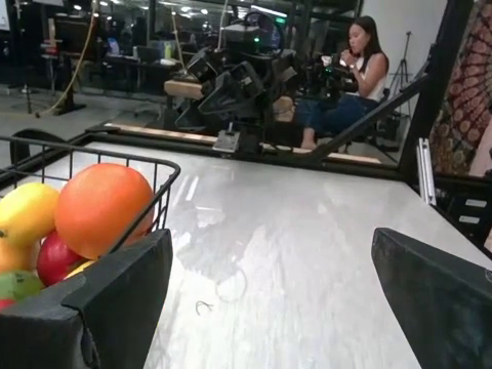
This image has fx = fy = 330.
[INFO] the round orange-red fruit at 106,196 width (real): 2.8 inches
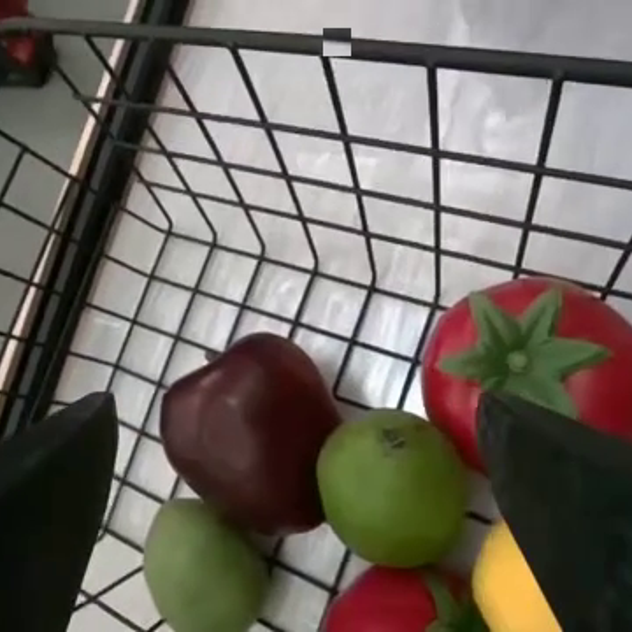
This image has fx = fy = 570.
[INFO] the red fruit at 248,411 width (real): 2.4 inches
